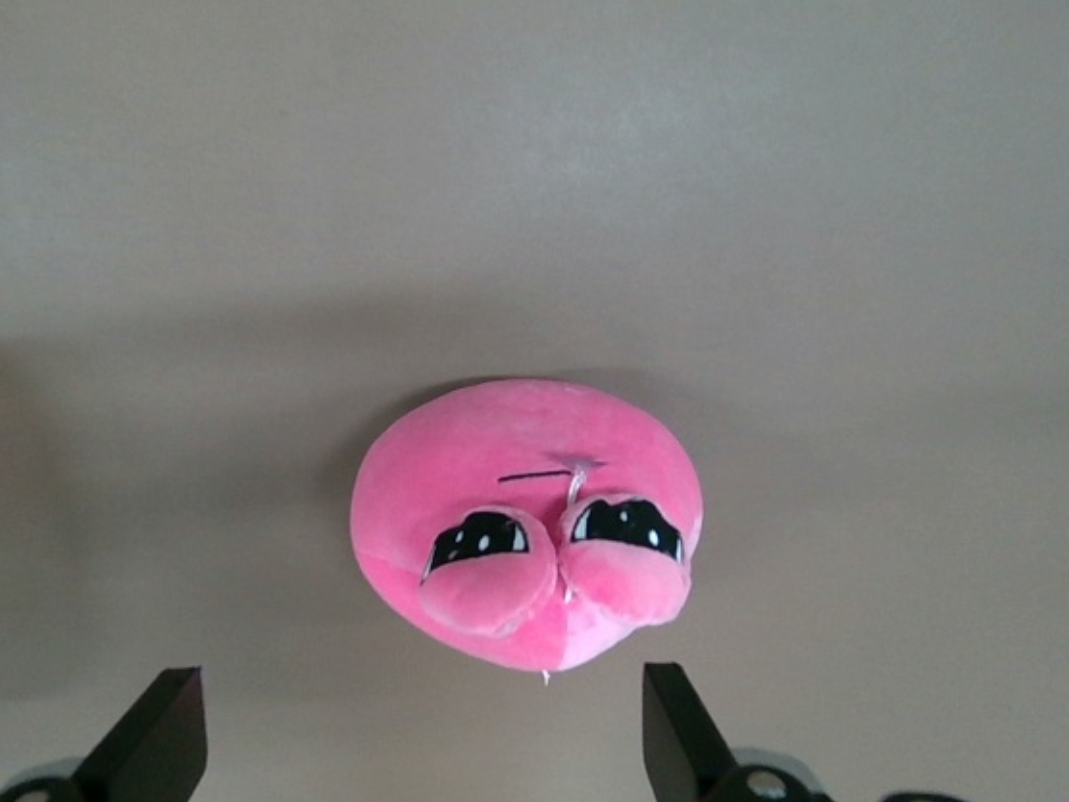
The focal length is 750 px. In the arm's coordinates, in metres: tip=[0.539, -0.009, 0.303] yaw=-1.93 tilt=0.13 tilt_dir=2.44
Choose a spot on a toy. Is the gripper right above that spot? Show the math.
Toy: pixel (527, 512)
Where the gripper would land: (466, 421)
Gap right in the picture ≈ 0.030 m
Gap up in the picture ≈ -0.028 m
Picture right, in the arm's axes = (cos(yaw), sin(yaw)) = (cos(-1.93), sin(-1.93)) = (-0.352, -0.936)
Picture up, in the arm's axes = (-sin(yaw), cos(yaw)) = (0.936, -0.352)
Move = gap right · picture right + gap up · picture up = 0.030 · (-0.352, -0.936) + (-0.028) · (0.936, -0.352) = (-0.037, -0.018) m
New position = tip + move = (0.539, -0.009) + (-0.037, -0.018) = (0.502, -0.027) m
Length of the move = √((-0.037)² + (-0.018)²) = 0.041 m
Lined up (within 0.02 m)? 0.041 ≥ 0.02, so no
